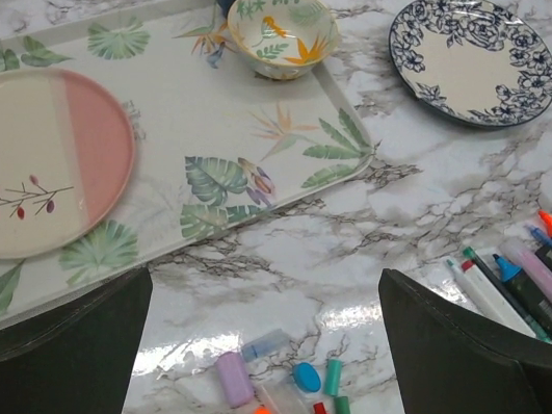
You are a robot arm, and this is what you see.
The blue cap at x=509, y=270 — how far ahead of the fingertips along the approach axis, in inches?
5.7 inches
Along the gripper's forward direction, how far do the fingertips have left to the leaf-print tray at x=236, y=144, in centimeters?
26.8 centimeters
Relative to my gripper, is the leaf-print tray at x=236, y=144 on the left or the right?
left
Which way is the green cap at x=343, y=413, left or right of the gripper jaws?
right
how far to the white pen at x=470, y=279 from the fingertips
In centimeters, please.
32.9 centimeters
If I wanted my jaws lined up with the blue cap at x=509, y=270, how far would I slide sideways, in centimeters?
right by 23.5 centimeters
